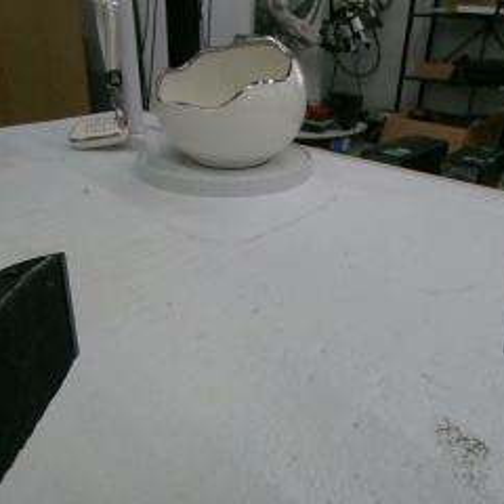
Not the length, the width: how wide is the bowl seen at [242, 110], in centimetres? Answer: 12.5 cm.
